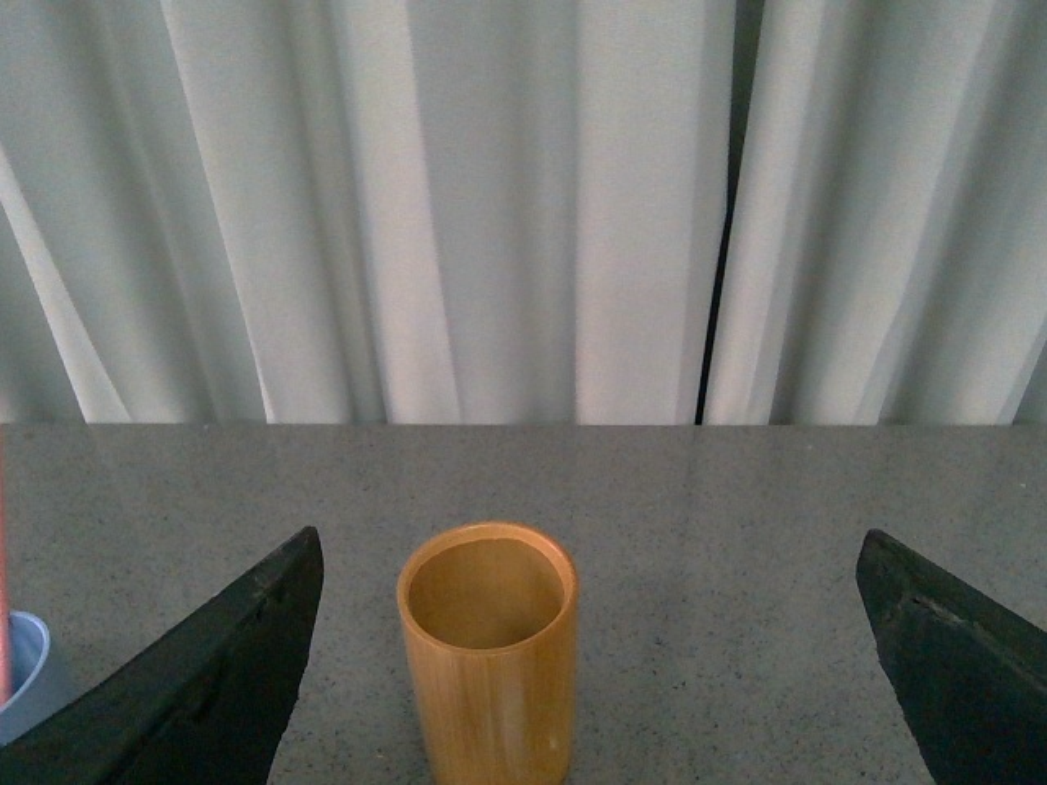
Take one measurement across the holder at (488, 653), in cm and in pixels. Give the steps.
Actual size ≈ 7.7 cm
Opposite edges: (406, 653), (576, 653)
Size in pixels = 576 - 406 = 170 px
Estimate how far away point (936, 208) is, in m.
0.545
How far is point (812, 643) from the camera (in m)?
0.419
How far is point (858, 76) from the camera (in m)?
0.526
